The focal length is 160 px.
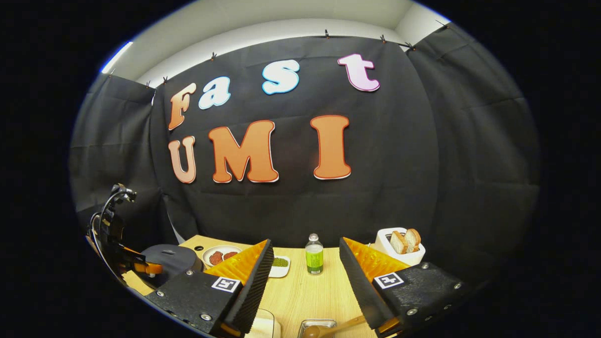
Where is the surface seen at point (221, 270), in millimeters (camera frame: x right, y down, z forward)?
(-58, 83, 81)

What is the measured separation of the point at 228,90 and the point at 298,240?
100.9cm

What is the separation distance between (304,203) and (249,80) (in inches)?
31.32

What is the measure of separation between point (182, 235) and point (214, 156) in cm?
77.4

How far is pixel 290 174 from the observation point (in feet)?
2.411

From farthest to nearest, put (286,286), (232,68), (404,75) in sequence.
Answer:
(232,68) → (404,75) → (286,286)

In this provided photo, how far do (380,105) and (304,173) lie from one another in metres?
0.541

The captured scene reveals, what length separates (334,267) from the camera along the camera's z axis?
1.698ft

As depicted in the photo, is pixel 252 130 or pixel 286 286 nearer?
pixel 286 286

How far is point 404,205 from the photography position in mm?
670

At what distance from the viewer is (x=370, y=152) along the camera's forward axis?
681mm

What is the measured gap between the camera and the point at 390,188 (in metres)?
0.677

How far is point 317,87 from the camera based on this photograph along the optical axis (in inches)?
27.00

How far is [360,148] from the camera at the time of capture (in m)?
0.686

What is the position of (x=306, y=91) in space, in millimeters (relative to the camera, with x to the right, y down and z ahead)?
(27, -426, 694)

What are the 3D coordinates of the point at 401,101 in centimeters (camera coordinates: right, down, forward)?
(52.4, -39.8, 63.8)

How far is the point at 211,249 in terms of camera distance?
2.092 feet

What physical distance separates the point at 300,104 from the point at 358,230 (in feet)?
2.477

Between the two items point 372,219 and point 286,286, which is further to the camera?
point 372,219

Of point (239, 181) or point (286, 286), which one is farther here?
point (239, 181)

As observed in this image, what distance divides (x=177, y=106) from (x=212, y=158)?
1.906ft

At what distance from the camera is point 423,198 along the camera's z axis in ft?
2.131

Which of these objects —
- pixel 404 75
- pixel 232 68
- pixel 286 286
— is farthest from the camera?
pixel 232 68
